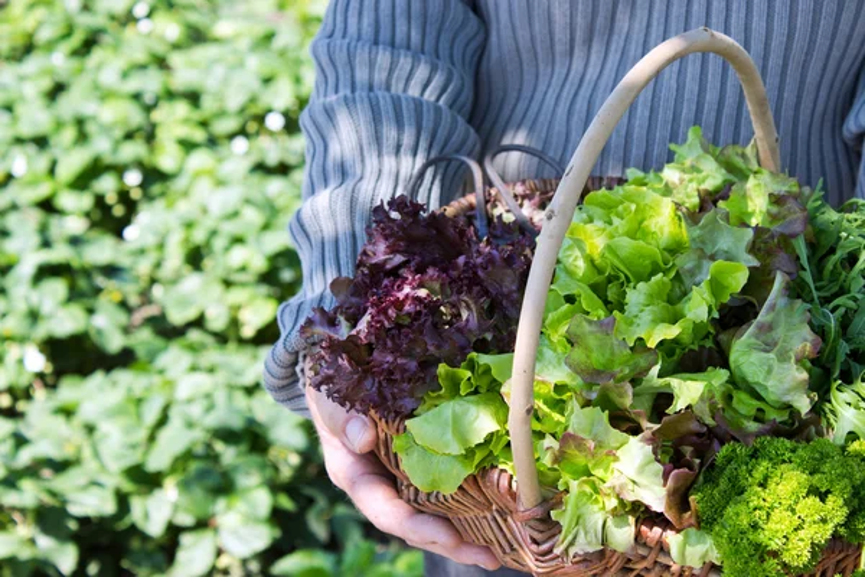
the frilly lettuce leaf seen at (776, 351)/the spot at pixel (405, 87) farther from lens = the spot at pixel (405, 87)
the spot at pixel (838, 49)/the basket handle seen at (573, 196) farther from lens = the spot at pixel (838, 49)
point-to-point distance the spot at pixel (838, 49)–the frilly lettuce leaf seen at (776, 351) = 265 mm
